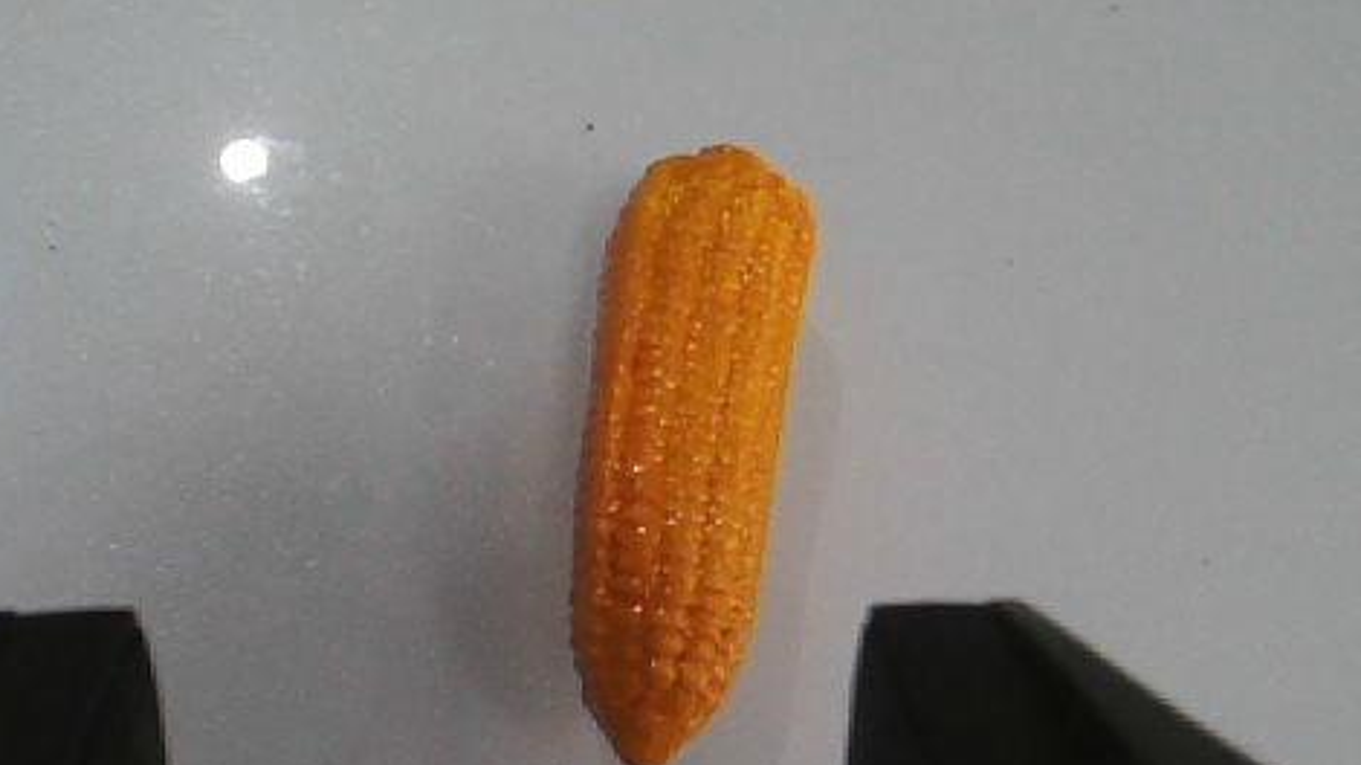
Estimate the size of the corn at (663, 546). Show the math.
Physical size ≈ 13.6 cm
Edges: (628, 762), (728, 147)
Apparent size = √((728 − 628)² + (762 − 147)²) = 623 px
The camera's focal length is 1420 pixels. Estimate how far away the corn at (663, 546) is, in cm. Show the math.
Depth = focal length × physical size / apparent size = 1420 × 13.6 / 623 = 31.0 cm
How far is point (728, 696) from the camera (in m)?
0.31
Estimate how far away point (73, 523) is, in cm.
33.0
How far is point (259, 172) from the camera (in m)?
0.37
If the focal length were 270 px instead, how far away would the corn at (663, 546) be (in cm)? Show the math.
Depth = focal length × physical size / apparent size = 270 × 13.6 / 623 = 5.9 cm
